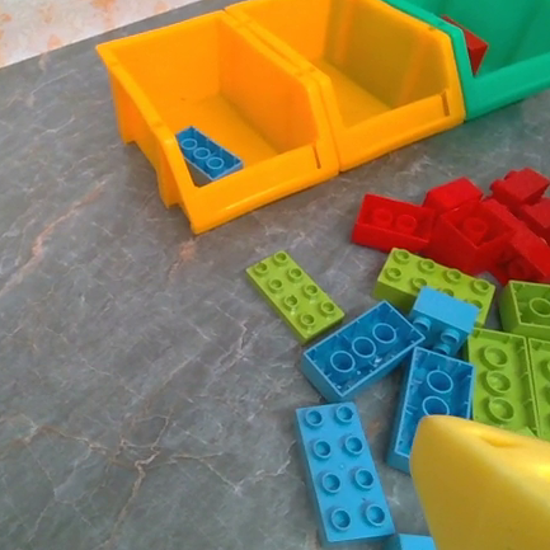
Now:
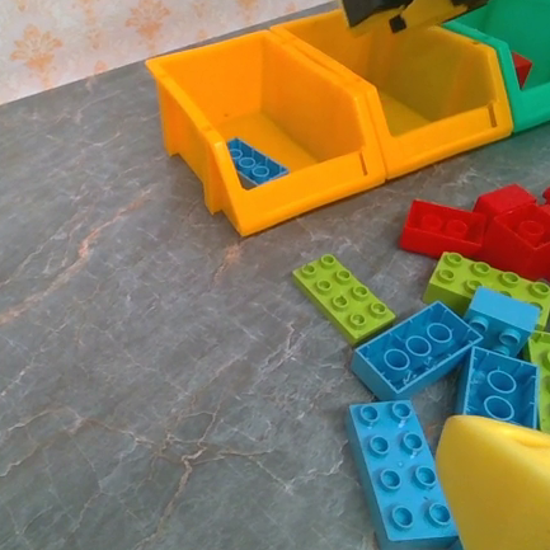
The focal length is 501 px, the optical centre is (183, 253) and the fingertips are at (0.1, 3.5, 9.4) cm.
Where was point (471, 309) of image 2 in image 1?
[415, 309]
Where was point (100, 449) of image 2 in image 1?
[55, 456]
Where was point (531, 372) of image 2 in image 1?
[467, 372]
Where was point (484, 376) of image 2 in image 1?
[424, 376]
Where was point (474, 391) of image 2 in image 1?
[414, 391]
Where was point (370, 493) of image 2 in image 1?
[313, 495]
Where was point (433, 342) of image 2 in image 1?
[378, 342]
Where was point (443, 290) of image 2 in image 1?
[391, 288]
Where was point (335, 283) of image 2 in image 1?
[287, 282]
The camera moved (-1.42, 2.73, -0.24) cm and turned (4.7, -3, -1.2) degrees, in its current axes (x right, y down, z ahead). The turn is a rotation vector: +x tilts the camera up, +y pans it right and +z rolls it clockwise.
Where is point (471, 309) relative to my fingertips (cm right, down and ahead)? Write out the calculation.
In image 1: (415, 309)
Lens distortion: small
With the camera's turn undone = (415, 309) rotated by (-4.7, 3, 1.2) degrees = (449, 359)
Shift in y = 359 - 309 = 50 px
Pixels from centre = 359 - 253 = 106 px
Depth = (focal length * move down - pixels from centre * move ahead) / shift = (501 * 2.73 - 106 * (-0.24)) / 50 = (1367.73 - (-25.44)) / 50 = 1393.17 / 50 = 27.9 cm
Right of the camera ≈ 16.2 cm
Down from the camera ≈ 3.1 cm
From the fingertips = (right, down, depth) - fingertips = (16.2, 3.1, 27.9) - (0.1, 3.5, 9.4) = (16.1, -0.4, 18.5) cm
If I closed now, would that point be between the fingertips? no
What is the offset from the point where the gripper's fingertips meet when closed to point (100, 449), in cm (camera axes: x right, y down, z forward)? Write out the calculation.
In image 1: (55, 456)
Lens distortion: small
With the camera's turn undone = (55, 456) rotated by (-4.7, 3, 1.2) degrees = (74, 500)
Shift in y = 500 - 449 = 51 px
Pixels from centre = 500 - 253 = 247 px
Depth = (focal length * move down - pixels from centre * move ahead) / shift = (501 * 2.73 - 247 * (-0.24)) / 51 = (1367.73 - (-59.28)) / 51 = 1427.01 / 51 = 28.0 cm
Right of the camera = (x - centre x) * depth / focal length = (100 - 183) * 28.0 / 501 = -4.6 cm
Down from the camera = (y - centre y) * depth / focal length = (449 - 253) * 28.0 / 501 = 11.0 cm
From the fingertips = (right, down, depth) - fingertips = (-4.6, 11.0, 28.0) - (0.1, 3.5, 9.4) = (-4.7, 7.5, 18.6) cm
If I closed now, would that point be between the fingertips? no
